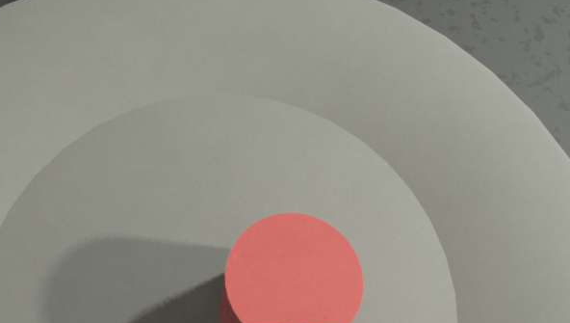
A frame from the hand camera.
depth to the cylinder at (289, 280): 176 mm.
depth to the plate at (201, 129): 235 mm.
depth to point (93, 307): 198 mm.
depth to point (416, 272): 219 mm.
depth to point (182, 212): 218 mm.
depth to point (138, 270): 206 mm.
